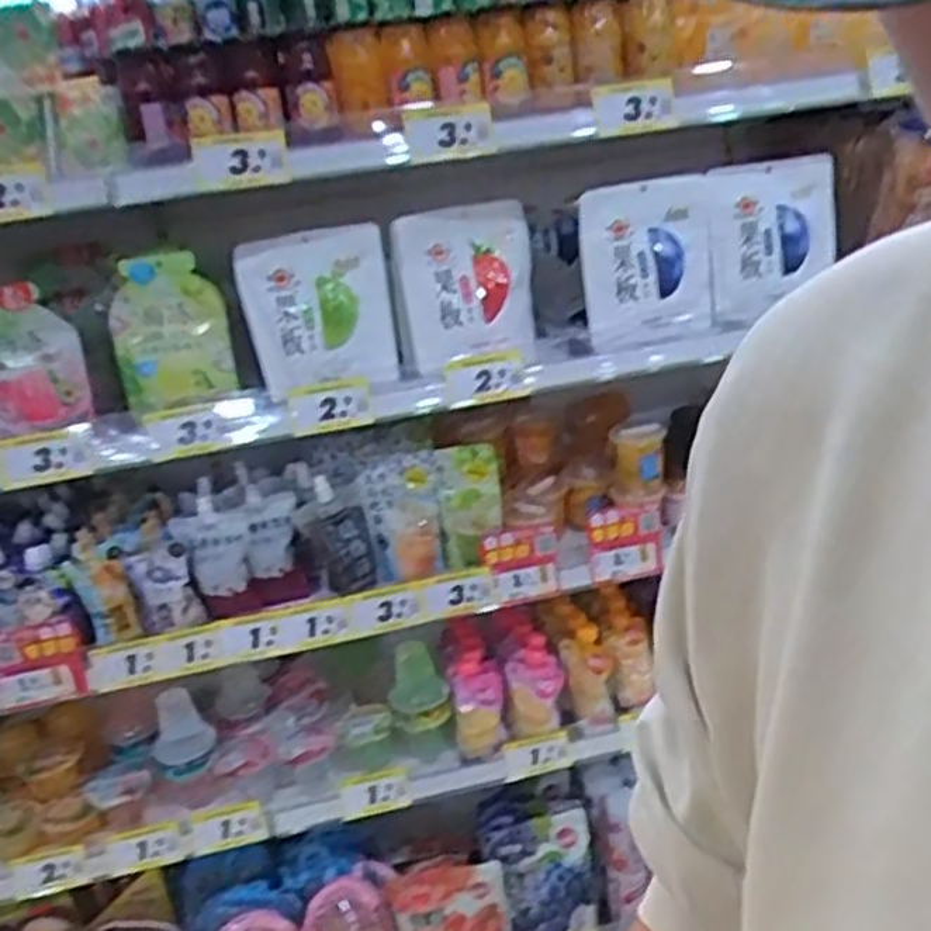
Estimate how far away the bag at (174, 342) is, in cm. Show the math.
Endpoints: (150, 253), (184, 405)
Real size ≈ 19.0 cm
Size in the image = √((184 − 150)² + (405 − 253)²) = 156 px
Focal length ≈ 960 px
Depth = focal length × real size ÷ size in the image = 960 × 19.0 ÷ 156 = 116.9 cm
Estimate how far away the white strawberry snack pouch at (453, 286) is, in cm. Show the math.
Endpoints: (419, 213), (440, 372)
Real size ≈ 20.8 cm
Size in the image = √((440 − 419)² + (372 − 213)²) = 160 px
Depth = focal length × real size ÷ size in the image = 960 × 20.8 ÷ 160 = 124.8 cm
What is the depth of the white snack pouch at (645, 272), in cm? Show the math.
Endpoints: (644, 180), (644, 343)
Real size ≈ 21.3 cm
Size in the image = 343 − 180 = 163 px
Depth = focal length × real size ÷ size in the image = 960 × 21.3 ÷ 163 = 125.4 cm
